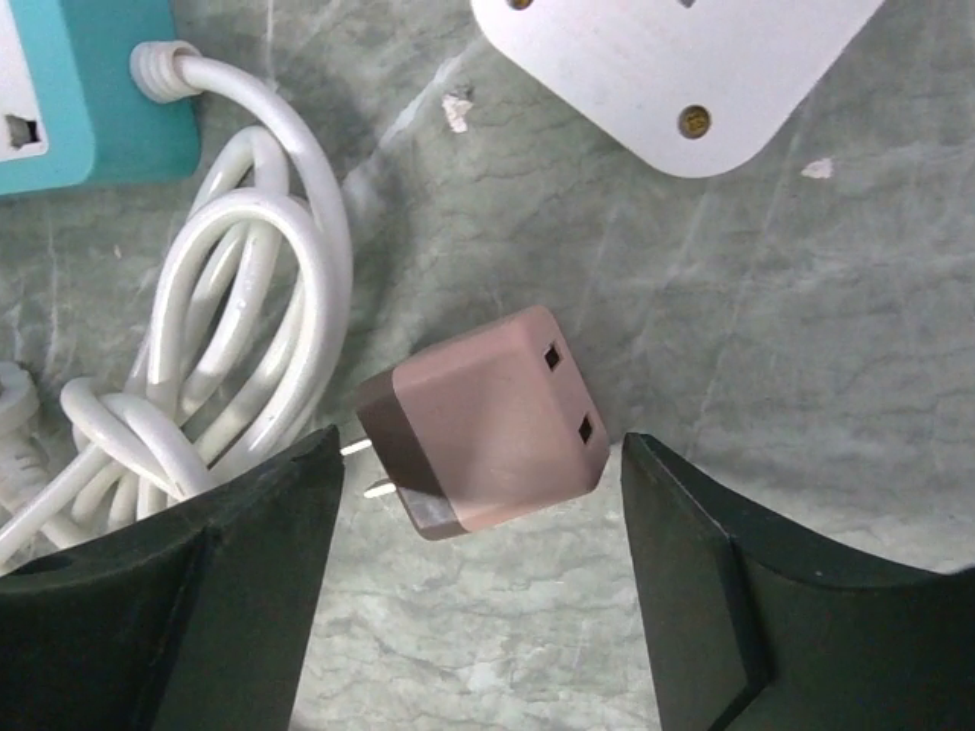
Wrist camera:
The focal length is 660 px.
Q1. If the white socket block at (675, 61) were nudged slightly to the right in the image, would the gap between it and the plug in the photo shrink?
A1. no

Q2. A person faces the camera. To push the teal power strip toward the plug, which way should they slide it, their left or right?
A2. left

Q3. Which way should the wrist camera pan, left or right, to bring the teal power strip to the middle of the image?
A3. left

